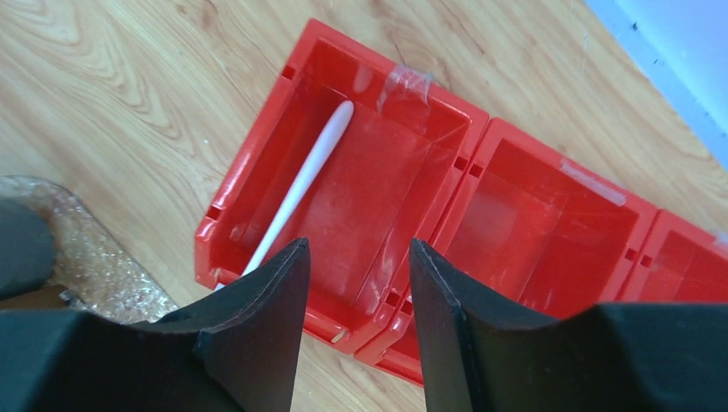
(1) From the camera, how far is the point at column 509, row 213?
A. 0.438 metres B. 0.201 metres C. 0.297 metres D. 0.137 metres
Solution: C. 0.297 metres
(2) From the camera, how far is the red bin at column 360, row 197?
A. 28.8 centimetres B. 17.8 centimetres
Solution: A. 28.8 centimetres
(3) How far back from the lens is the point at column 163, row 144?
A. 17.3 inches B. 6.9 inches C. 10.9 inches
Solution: C. 10.9 inches
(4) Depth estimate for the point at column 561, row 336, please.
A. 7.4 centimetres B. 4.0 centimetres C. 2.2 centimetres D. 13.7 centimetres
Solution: B. 4.0 centimetres
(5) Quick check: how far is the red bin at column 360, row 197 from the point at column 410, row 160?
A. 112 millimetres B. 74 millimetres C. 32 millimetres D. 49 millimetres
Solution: D. 49 millimetres
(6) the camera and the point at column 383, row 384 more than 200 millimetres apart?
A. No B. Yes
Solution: B. Yes
